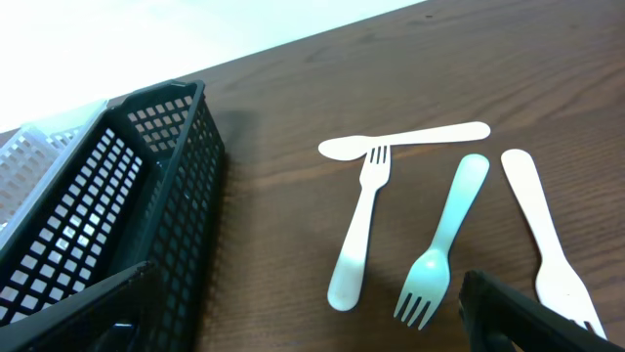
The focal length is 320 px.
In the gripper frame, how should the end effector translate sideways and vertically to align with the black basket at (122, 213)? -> 20.0 centimetres left, then 10.5 centimetres down
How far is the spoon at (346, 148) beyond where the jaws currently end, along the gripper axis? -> Roughly 24.2 centimetres
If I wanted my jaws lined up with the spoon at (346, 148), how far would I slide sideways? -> 3.6 centimetres right
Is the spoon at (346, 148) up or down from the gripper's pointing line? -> Down
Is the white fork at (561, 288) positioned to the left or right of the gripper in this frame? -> Right
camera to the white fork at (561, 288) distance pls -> Roughly 19.1 centimetres
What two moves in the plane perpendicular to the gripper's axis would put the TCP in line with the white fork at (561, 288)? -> 15.3 centimetres right, then 7.2 centimetres down
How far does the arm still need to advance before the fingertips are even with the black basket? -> Roughly 21.3 centimetres
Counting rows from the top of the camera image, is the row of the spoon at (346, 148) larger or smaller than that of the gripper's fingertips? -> Smaller
